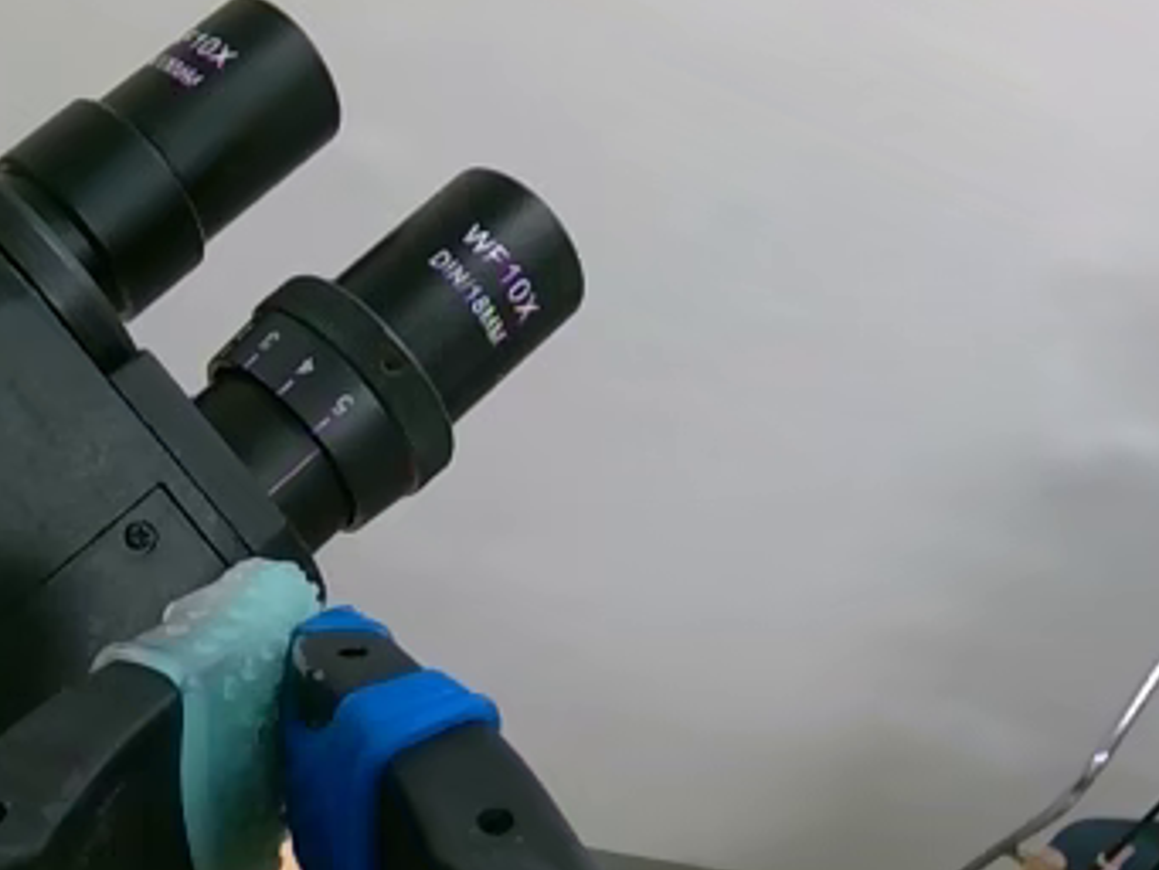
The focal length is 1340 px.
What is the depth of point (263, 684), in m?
0.12
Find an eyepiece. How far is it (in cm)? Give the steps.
Position in the image: (141, 171)
Opposite edges: (131, 78), (240, 213)
Apparent size = √((240 - 131)² + (213 - 78)²) = 174 px
Actual size ≈ 2.5 cm
Depth = focal length · actual size / apparent size = 1340 · 2.5 / 174 = 19.3 cm
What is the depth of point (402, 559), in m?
1.28
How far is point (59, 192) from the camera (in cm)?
18.8
